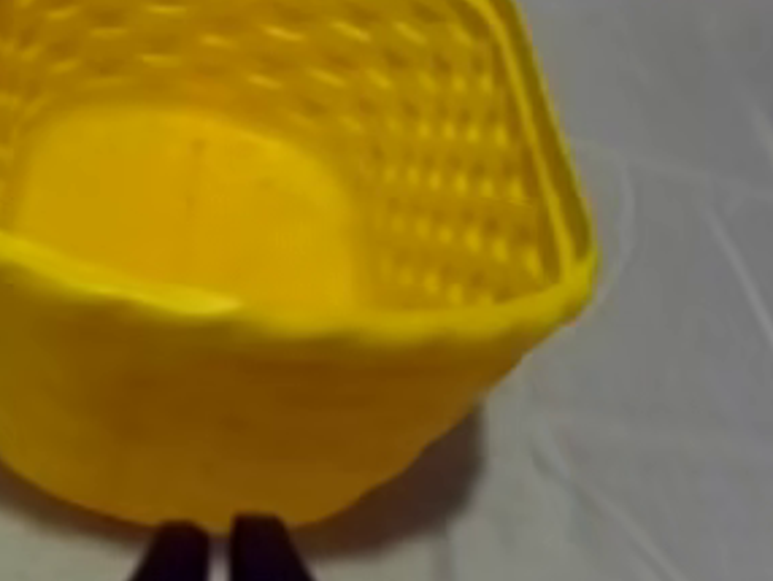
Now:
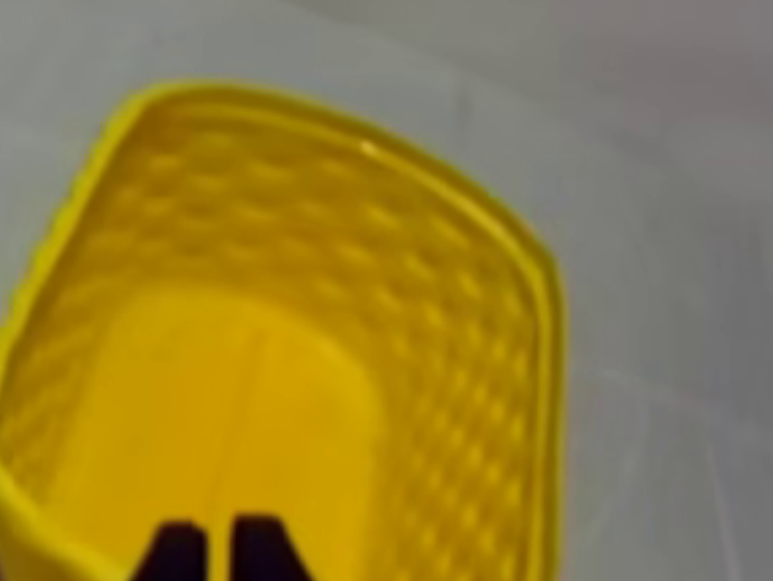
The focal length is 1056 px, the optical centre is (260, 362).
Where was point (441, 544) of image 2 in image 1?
[448, 280]
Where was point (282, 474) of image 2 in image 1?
[249, 266]
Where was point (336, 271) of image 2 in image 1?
[265, 58]
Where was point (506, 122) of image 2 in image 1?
out of view
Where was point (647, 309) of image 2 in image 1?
[600, 87]
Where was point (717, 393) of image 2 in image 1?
[694, 154]
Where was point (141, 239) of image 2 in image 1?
[49, 55]
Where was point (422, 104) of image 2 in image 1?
out of view
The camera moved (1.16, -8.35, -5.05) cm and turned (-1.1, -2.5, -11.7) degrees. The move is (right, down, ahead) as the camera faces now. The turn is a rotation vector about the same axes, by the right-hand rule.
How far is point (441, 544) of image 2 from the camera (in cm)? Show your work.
Same point in image 1: (448, 280)
Lens distortion: small
Without the rotation = (448, 280) rotated by (1.1, 2.5, 11.7) degrees = (511, 304)
Parallax in y = 304 - 544 = -240 px
Pixels from centre = 304 - 362 = -58 px
Depth = (focal length * move down - pixels from centre * move ahead) / parallax = (1056 * (-8.35) - (-58) * (-5.05)) / (-240) = (-8817.6 - 292.9) / (-240) = -9110.5 / (-240) = 38.0 cm
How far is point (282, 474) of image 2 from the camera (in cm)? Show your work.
Same point in image 1: (249, 266)
Lens distortion: small
Without the rotation = (249, 266) rotated by (1.1, 2.5, 11.7) degrees = (317, 250)
Parallax in y = 250 - 474 = -224 px
Pixels from centre = 250 - 362 = -112 px
Depth = (focal length * move down - pixels from centre * move ahead) / parallax = (1056 * (-8.35) - (-112) * (-5.05)) / (-224) = (-8817.6 - 565.6) / (-224) = -9383.2 / (-224) = 41.9 cm
